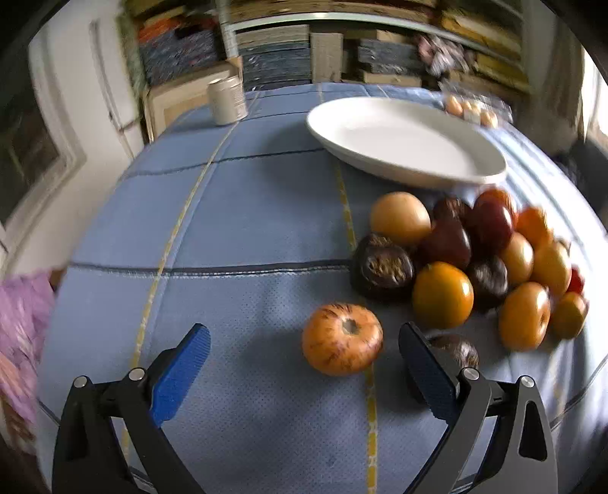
Between point (393,67) and point (491,164), the more distant from the lens is point (393,67).
From the lens, point (440,85) is about thirty-six centimetres away.
Along the camera's viewing axis, point (267,368) is twelve centimetres out.
In terms of distance to the camera, between point (313,70) and point (374,368) the larger belongs to point (313,70).
From the viewpoint of this photo, point (477,347) is eleven centimetres away.
Straight-line distance, point (477,347) to point (267,368): thirteen centimetres.
